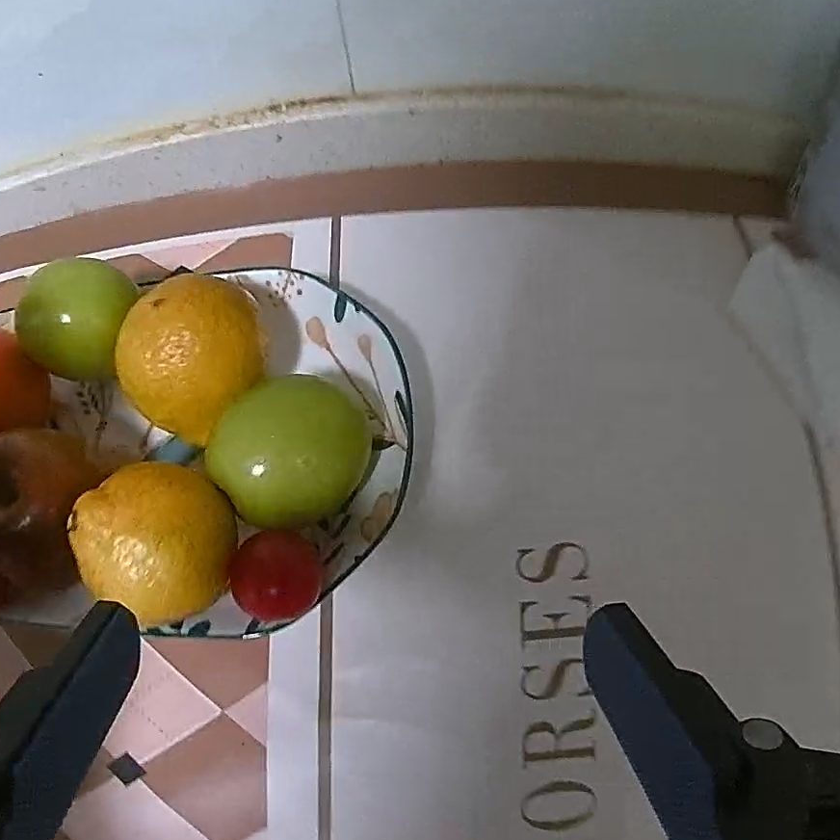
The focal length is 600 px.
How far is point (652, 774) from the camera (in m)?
0.075
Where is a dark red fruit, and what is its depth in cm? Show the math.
Position in the image: (275, 570)
Edge pixels: (229, 576), (323, 576)
Span in the image = 323 − 229 = 94 px
Actual span ≈ 3.0 cm
Depth = focal length × actual span ÷ span in the image = 600 × 3.0 ÷ 94 = 19.1 cm
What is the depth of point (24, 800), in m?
0.060
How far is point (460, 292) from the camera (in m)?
0.273
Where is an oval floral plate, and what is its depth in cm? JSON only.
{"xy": [317, 330], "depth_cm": 25.3}
